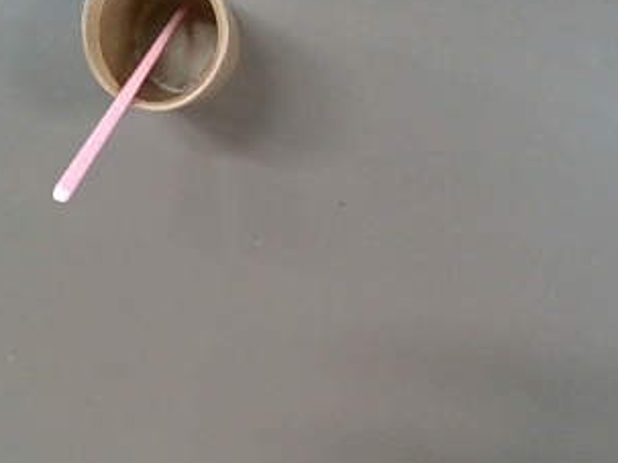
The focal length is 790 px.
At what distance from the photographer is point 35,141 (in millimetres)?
556

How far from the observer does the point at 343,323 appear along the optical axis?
0.587 m

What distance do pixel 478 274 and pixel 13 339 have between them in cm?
35.0

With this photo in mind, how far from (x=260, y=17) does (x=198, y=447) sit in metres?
0.322

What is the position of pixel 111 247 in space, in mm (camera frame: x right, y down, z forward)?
(-145, 12, 571)

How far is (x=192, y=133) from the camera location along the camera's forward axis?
1.837ft

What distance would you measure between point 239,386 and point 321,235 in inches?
5.15

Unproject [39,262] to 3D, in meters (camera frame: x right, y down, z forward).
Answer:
(-0.199, 0.023, 0.571)

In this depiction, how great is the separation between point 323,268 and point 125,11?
0.223 meters

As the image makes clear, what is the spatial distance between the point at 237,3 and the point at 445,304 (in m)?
0.260

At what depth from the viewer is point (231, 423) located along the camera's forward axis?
597 mm

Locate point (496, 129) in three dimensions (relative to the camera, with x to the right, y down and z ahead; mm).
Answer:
(130, -70, 567)

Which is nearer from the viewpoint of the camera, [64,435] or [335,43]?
[335,43]

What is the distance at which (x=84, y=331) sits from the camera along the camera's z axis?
1.905ft

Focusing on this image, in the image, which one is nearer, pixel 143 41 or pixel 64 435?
pixel 143 41

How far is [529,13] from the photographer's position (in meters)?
0.554

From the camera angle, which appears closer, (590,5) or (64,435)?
(590,5)

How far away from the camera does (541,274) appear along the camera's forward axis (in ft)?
1.920

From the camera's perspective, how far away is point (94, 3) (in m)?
0.425

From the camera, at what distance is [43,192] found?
0.563 metres

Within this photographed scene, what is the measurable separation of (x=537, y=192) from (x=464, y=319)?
105mm
